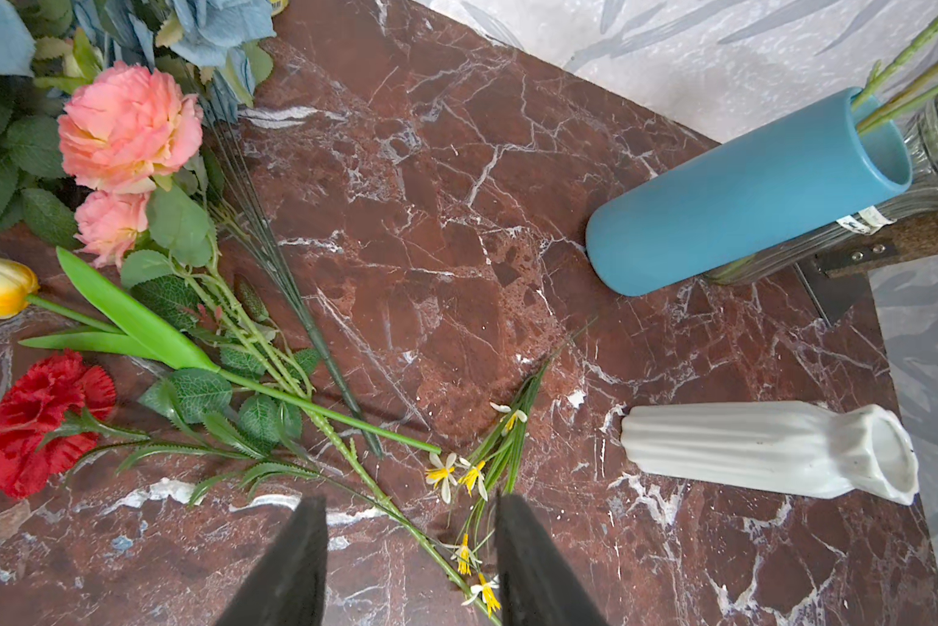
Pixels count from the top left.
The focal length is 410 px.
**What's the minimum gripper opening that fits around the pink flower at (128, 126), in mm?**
72 mm.

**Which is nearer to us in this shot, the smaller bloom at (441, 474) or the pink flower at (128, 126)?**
The pink flower.

